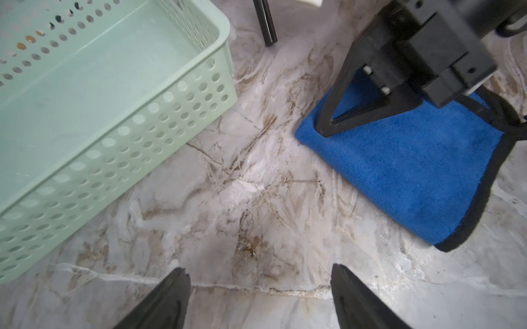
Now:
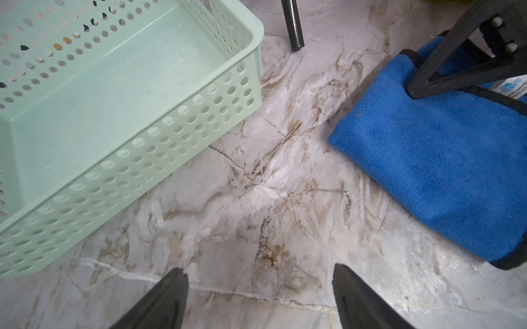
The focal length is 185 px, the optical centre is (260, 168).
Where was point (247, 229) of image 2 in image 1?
[226, 223]
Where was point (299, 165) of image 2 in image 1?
[275, 158]
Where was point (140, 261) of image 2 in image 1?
[121, 262]
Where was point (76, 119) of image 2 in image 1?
[46, 122]
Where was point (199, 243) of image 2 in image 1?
[179, 240]
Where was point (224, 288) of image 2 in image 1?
[206, 281]
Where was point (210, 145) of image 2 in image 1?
[187, 143]
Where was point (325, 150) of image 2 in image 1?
[299, 143]
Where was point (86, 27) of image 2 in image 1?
[51, 25]
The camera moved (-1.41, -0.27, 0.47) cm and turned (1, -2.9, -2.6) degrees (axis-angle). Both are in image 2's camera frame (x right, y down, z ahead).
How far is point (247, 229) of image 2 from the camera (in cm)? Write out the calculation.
In image 1: (226, 223)
Lens distortion: small
Without the rotation = (226, 223) rotated by (-1, 2.9, 2.6) degrees = (233, 225)
Parallax in x = 233 - 247 = -14 px
Pixels from centre = 233 - 260 = -27 px
Depth = (focal length * move right - pixels from centre * move ahead) / parallax = (185 * (-1.41) - (-27) * 0.47) / (-14) = (-260.85 - (-12.69)) / (-14) = -248.16 / (-14) = 17.7 cm
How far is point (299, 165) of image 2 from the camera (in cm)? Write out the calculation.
In image 1: (275, 158)
Lens distortion: small
Without the rotation = (275, 158) rotated by (-1, 2.9, 2.6) degrees = (285, 162)
Parallax in x = 285 - 299 = -14 px
Pixels from centre = 285 - 260 = 25 px
Depth = (focal length * move right - pixels from centre * move ahead) / parallax = (185 * (-1.41) - 25 * 0.47) / (-14) = (-260.85 - 11.75) / (-14) = -272.6 / (-14) = 19.5 cm
